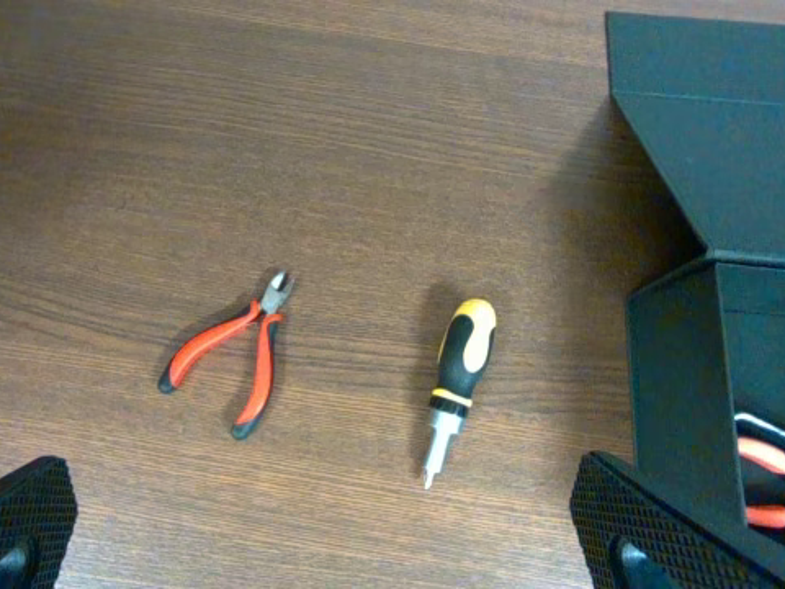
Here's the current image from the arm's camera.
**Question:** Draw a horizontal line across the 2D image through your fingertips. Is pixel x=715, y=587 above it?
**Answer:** No.

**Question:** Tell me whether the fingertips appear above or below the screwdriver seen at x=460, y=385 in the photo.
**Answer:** In the photo, the fingertips are below the screwdriver seen at x=460, y=385.

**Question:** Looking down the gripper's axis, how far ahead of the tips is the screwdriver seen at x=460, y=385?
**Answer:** Still 7.6 in.

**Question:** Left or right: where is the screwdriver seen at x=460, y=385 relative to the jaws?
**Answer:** Right, I think.

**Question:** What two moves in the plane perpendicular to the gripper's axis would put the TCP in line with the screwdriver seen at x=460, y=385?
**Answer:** Go 3.2 in right and 4.6 in down.

